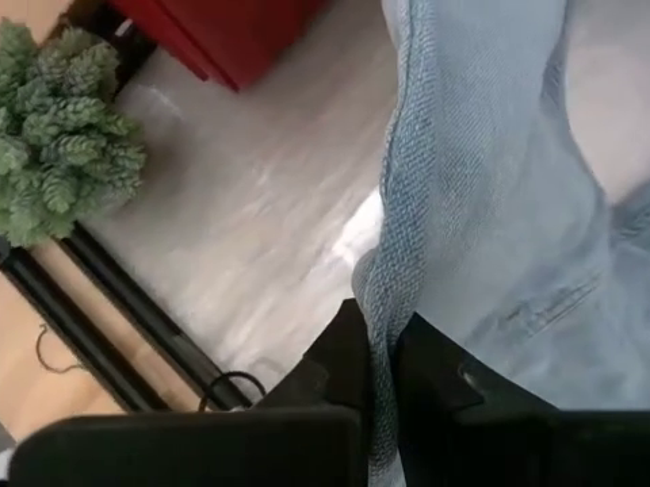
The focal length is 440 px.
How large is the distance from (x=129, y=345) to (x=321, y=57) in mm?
299

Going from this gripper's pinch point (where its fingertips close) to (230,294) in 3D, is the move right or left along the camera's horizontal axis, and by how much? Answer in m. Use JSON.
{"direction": "left", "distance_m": 0.092}

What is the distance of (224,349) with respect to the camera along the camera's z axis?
0.368 metres

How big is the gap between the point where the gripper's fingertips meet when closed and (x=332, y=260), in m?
0.250

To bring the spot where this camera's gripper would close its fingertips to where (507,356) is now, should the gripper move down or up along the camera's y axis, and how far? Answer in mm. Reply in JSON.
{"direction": "down", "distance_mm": 55}

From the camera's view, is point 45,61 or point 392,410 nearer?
point 392,410

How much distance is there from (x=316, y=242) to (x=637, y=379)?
24.8 cm

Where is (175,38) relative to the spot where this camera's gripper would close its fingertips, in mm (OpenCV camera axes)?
(-112, -156, 183)

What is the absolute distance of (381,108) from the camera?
14.30 inches

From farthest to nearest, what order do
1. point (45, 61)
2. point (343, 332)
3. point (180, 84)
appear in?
point (180, 84)
point (45, 61)
point (343, 332)

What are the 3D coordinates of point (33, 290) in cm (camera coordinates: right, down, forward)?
(-25.6, 4.1, 38.6)

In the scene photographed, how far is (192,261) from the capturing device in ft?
1.250

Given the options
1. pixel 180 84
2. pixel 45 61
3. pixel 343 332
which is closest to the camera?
pixel 343 332

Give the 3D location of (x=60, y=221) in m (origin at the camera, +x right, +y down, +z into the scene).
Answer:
(-0.187, -0.016, 0.312)

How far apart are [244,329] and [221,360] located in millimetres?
33

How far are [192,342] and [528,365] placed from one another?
26.2cm

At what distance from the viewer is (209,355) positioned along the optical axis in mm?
370

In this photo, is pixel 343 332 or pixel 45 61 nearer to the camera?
pixel 343 332

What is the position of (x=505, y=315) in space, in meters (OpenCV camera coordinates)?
(0.119, 0.048, 0.284)

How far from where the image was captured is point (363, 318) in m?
0.094

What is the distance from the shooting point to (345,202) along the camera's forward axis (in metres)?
0.361

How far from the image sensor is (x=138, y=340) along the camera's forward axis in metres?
0.379

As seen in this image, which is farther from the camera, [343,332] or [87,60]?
[87,60]

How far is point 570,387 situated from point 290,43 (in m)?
0.338

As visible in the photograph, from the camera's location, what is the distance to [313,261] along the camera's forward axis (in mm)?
361

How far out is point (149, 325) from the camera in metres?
0.372

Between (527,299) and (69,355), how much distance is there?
0.384 m
